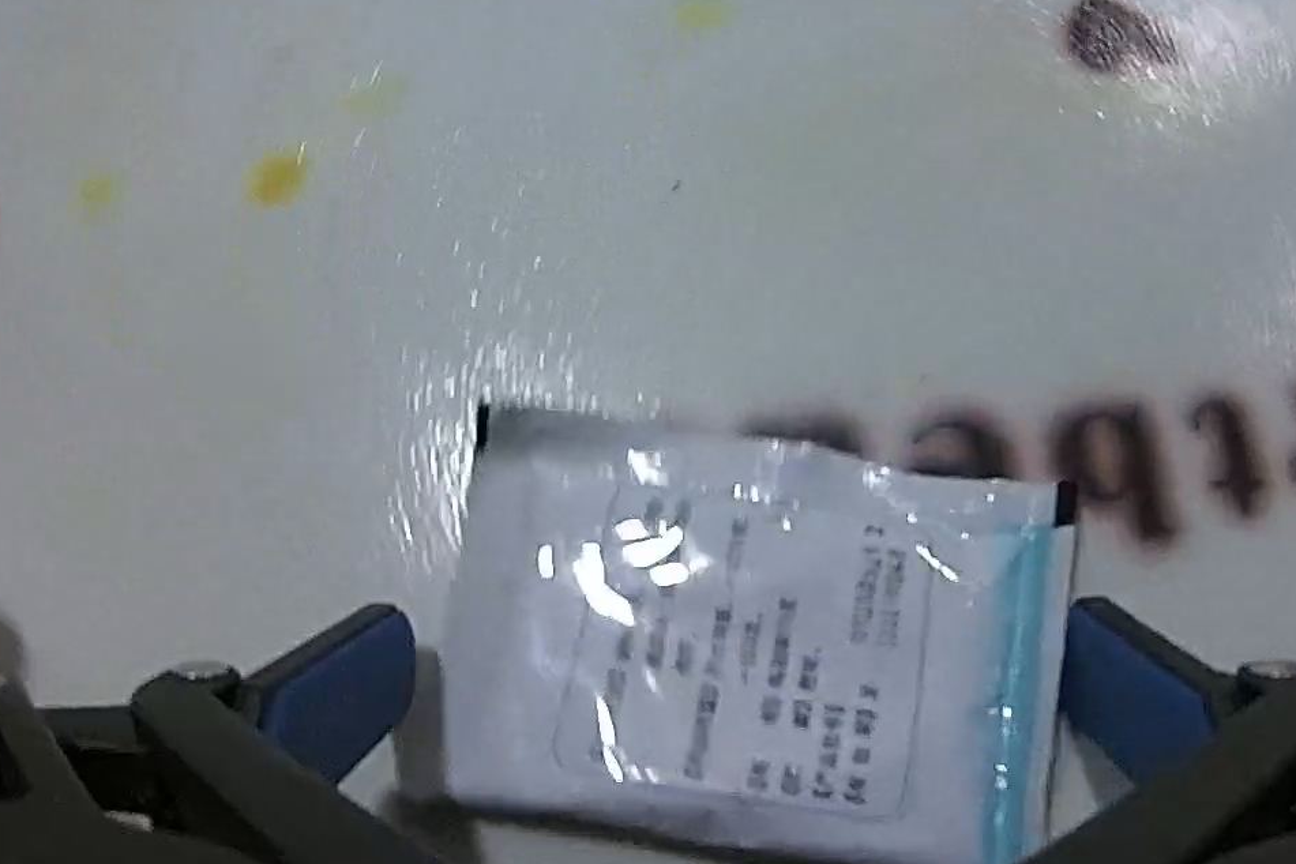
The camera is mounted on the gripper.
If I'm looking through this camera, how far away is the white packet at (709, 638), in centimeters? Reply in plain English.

Looking through the camera, the white packet at (709, 638) is about 14.1 centimeters away.

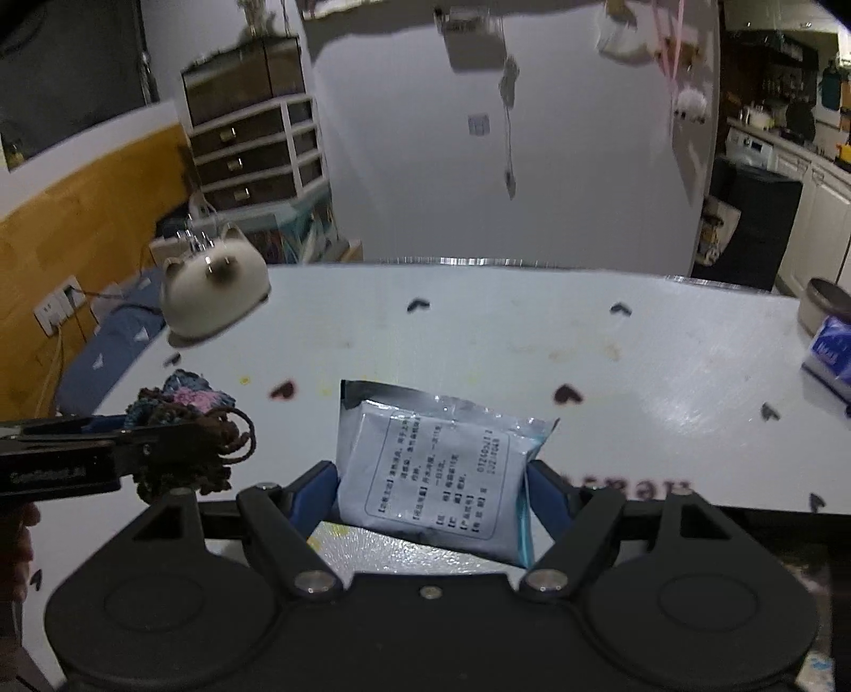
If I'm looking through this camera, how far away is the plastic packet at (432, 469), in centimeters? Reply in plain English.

Looking through the camera, the plastic packet at (432, 469) is about 12.5 centimeters away.

